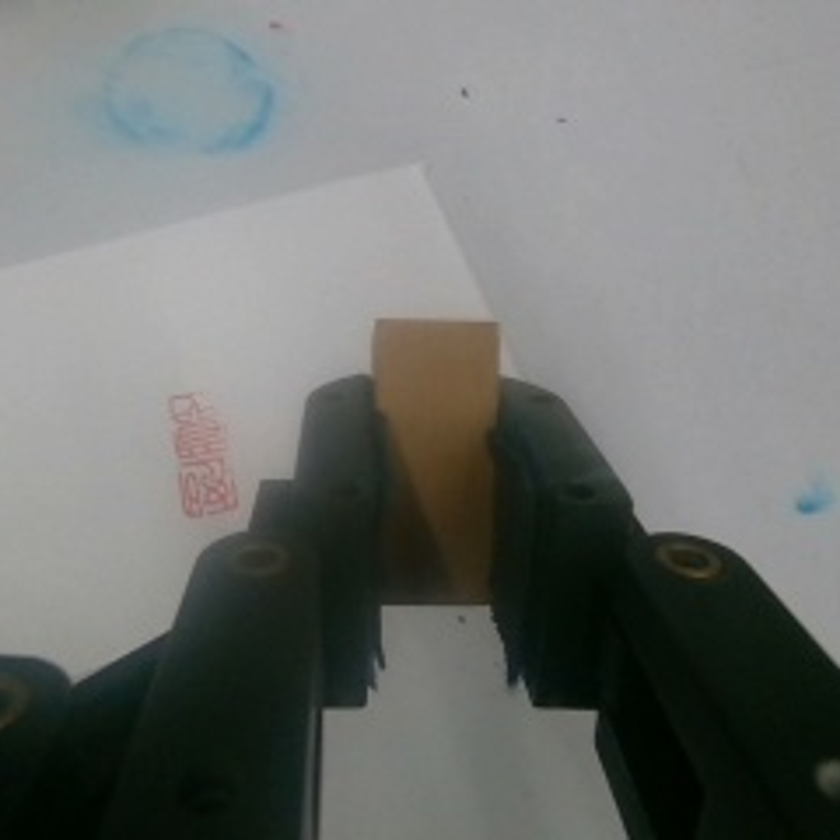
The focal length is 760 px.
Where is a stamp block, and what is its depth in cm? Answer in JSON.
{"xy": [435, 449], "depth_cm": 9.9}
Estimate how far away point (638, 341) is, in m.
0.212
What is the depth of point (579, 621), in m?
0.078
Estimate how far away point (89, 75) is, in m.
0.220
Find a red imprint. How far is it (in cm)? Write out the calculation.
Position in the image: (197, 460)
Opposite edges: (194, 392), (211, 514)
Span in pixels = √((211 − 194)² + (514 − 392)²) = 123 px
True span ≈ 3.1 cm
Depth = focal length × true span / span in pixels = 760 × 3.1 / 123 = 19.2 cm
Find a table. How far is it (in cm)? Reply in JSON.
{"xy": [764, 211], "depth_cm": 23.1}
